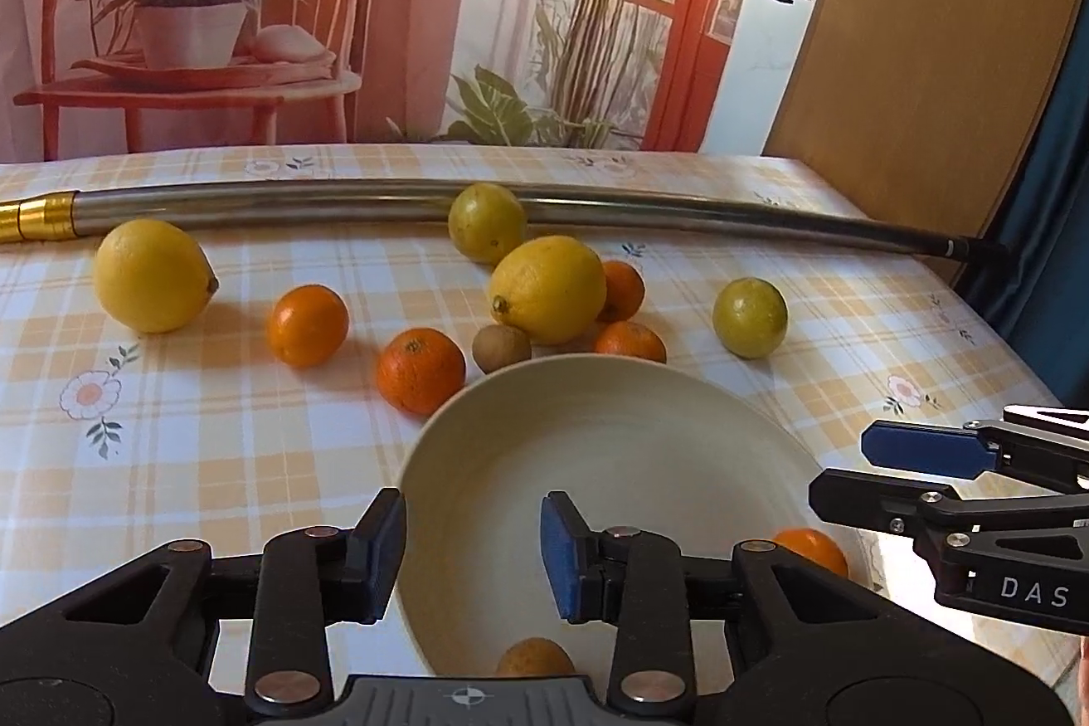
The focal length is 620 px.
Query: If the photo were cut vertically halfway between the tangerine at x=308, y=322 and the round yellow-green fruit at x=751, y=318, would the round yellow-green fruit at x=751, y=318 be on the left or right piece?
Result: right
Query: Which direction, right or left, is a sideways-moving arm going if it passes over the round yellow-green fruit at x=751, y=318 before the big lemon at x=547, y=288?
Result: left
Query: On a mirror-reversed display of this view, which side of the kiwi at x=497, y=348 would the tangerine at x=308, y=322 show up on, left or right?
Result: right
